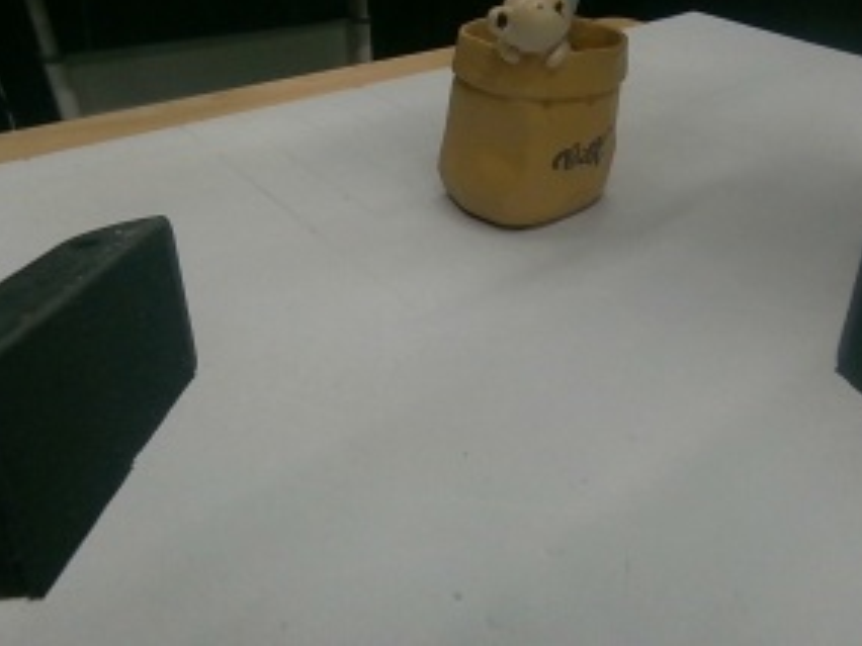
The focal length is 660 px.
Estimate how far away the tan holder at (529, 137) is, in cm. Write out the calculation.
Real size ≈ 7.5 cm
Opposite edges: (450, 110), (615, 132)
Size in pixels = √((615 - 450)² + (132 - 110)²) = 166 px
Distance = focal length × real size / size in pixels = 660 × 7.5 / 166 = 29.8 cm
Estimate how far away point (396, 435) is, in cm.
19.6
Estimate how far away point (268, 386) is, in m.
0.210
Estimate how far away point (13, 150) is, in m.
0.369
